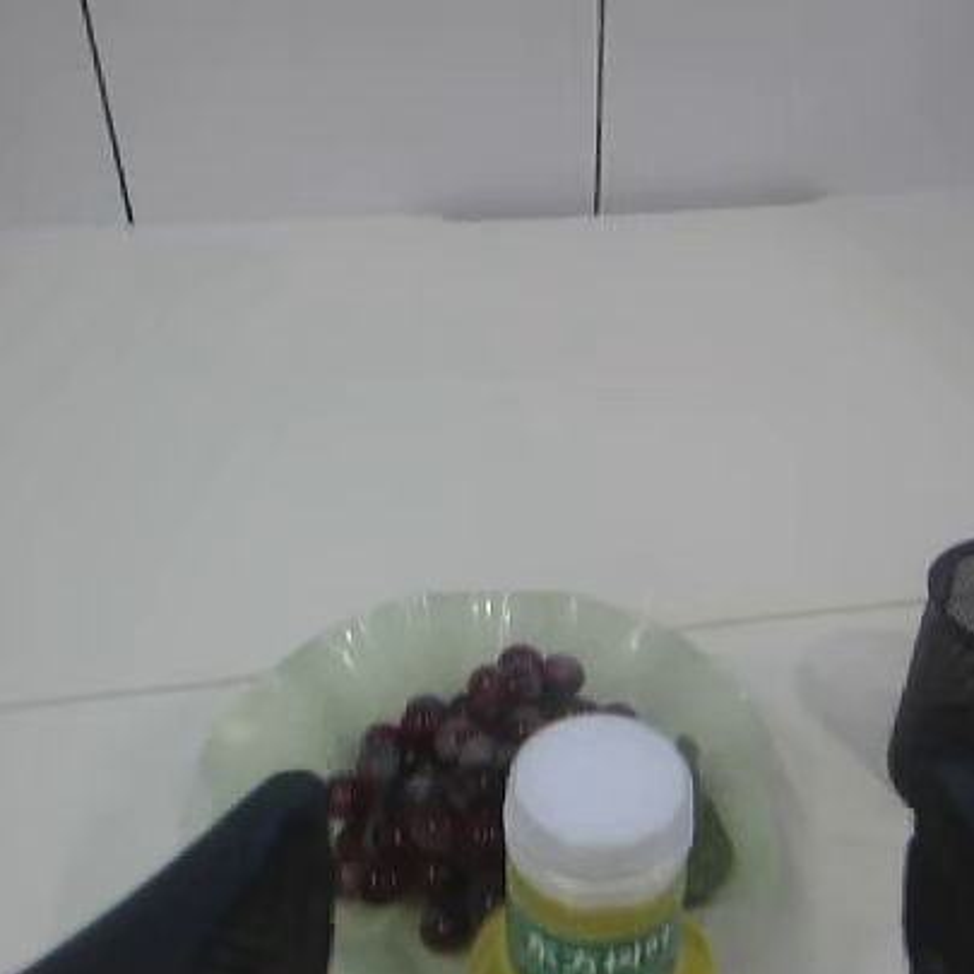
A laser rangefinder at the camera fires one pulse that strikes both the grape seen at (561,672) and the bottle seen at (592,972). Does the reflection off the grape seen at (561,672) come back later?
yes
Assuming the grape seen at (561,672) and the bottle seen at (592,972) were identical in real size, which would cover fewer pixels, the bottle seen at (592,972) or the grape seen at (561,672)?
the grape
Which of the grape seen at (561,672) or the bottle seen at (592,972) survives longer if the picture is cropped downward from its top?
the bottle
